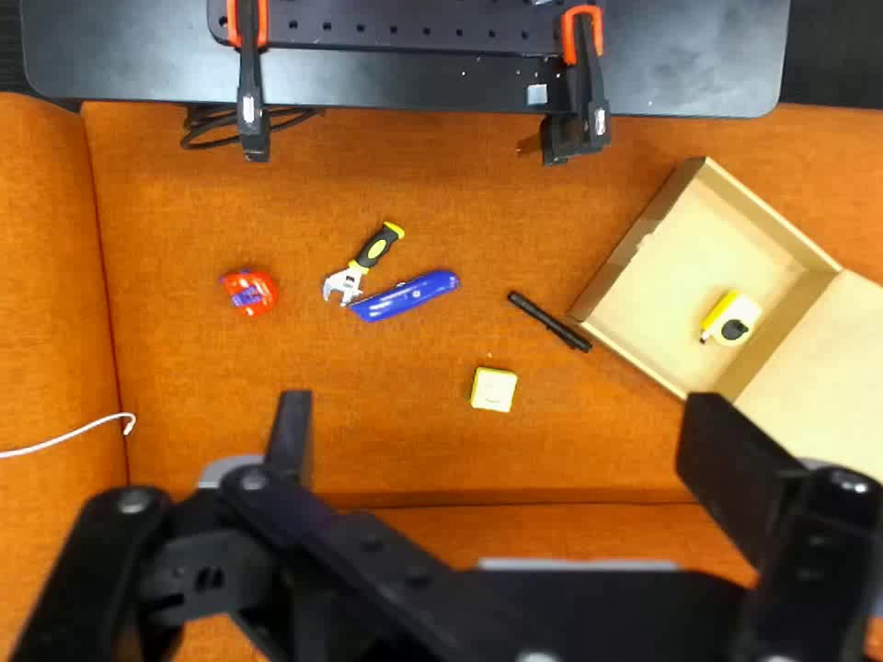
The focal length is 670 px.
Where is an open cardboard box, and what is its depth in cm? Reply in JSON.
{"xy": [743, 240], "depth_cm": 88.5}
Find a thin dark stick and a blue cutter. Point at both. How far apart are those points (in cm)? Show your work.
Thin dark stick: at (550, 321), depth ≈ 87.3 cm
Blue cutter: at (407, 294), depth ≈ 86.0 cm
Difference in the image plane ≈ 18.9 cm
Depth difference = 87.3 - 86.0 = 1.3 cm
Distance = √(difference in the image plane² + depth difference²) = √(18.9² + 1.3²) = 18.9 cm
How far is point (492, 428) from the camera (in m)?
0.929
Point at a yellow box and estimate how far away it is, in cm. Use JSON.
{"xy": [493, 390], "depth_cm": 89.8}
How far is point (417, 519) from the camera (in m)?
0.917
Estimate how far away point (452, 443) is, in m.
0.932
